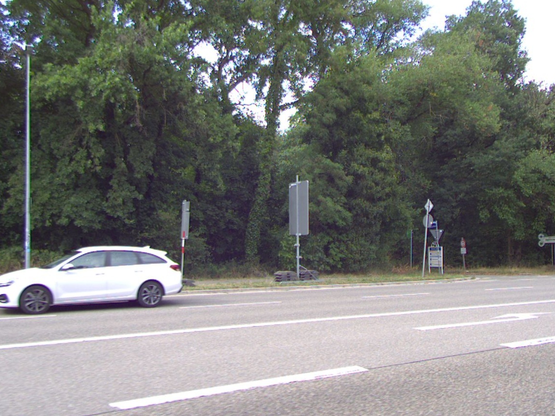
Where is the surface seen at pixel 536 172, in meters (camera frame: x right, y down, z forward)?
(18.44, -2.34, 35.48)

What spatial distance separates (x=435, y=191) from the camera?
3897 cm

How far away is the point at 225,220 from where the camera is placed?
85.8 ft

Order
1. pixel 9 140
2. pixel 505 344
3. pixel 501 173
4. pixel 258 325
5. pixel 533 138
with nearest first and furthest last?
pixel 505 344
pixel 258 325
pixel 9 140
pixel 501 173
pixel 533 138

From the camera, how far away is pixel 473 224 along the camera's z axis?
130ft

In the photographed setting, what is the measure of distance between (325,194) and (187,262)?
1348cm

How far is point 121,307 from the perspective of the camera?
11.2 m

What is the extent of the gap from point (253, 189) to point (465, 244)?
2272cm

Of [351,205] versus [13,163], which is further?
[351,205]

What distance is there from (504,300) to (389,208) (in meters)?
14.9

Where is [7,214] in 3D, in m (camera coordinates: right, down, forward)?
(-11.63, 0.26, 19.93)

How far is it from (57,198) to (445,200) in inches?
1128

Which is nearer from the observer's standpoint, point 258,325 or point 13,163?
point 258,325

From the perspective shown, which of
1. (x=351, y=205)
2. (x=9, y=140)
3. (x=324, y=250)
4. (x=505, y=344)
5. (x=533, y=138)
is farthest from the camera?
(x=533, y=138)

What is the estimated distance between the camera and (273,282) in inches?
682

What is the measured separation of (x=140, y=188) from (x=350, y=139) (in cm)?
1216

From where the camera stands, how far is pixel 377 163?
2604 cm

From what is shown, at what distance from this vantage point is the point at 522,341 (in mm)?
7632

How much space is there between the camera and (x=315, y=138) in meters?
27.0

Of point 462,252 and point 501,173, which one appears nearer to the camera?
point 501,173

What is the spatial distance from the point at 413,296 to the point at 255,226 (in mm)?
12996

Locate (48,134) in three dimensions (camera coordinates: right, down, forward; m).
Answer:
(-9.50, -2.93, 19.45)

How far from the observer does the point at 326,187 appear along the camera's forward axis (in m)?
25.5
